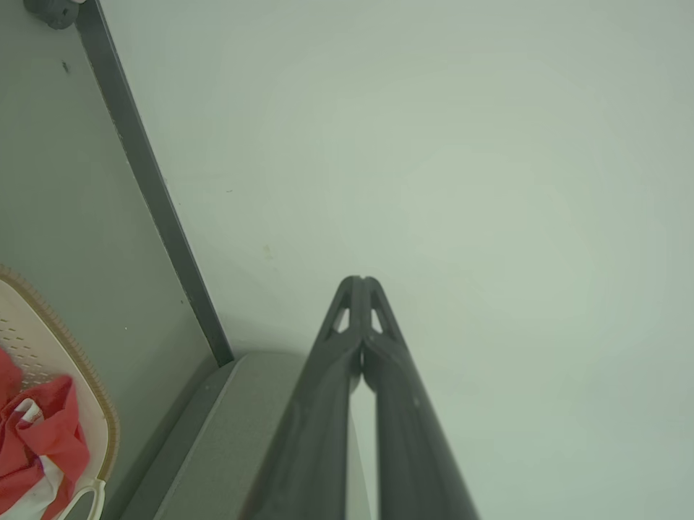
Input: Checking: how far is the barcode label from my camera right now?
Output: No barcode label in view, so I can't say.
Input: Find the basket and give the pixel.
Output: (x=29, y=328)
